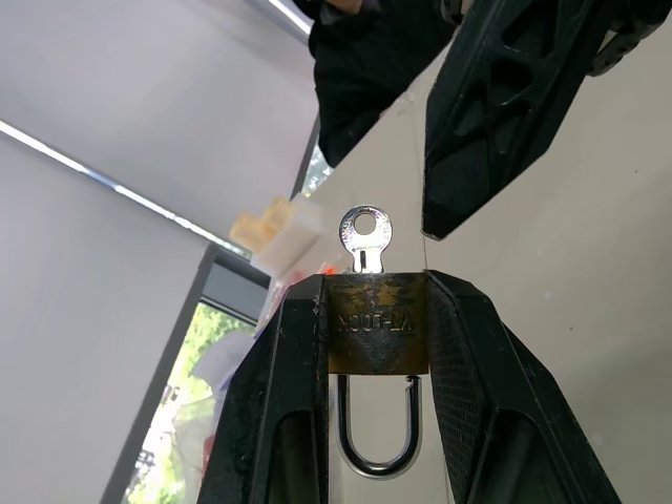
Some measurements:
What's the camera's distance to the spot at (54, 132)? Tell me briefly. The distance between the lens and the spot at (54, 132) is 872 millimeters.
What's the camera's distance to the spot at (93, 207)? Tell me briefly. The distance between the lens and the spot at (93, 207) is 849 millimeters.
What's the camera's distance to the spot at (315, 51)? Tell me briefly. The distance between the lens and the spot at (315, 51) is 1003 millimeters.
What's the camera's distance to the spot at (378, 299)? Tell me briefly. The distance between the lens and the spot at (378, 299) is 97 millimeters.
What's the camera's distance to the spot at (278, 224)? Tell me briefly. The distance between the lens and the spot at (278, 224) is 653 millimeters.
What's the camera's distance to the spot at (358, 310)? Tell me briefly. The distance between the lens and the spot at (358, 310) is 97 millimeters.
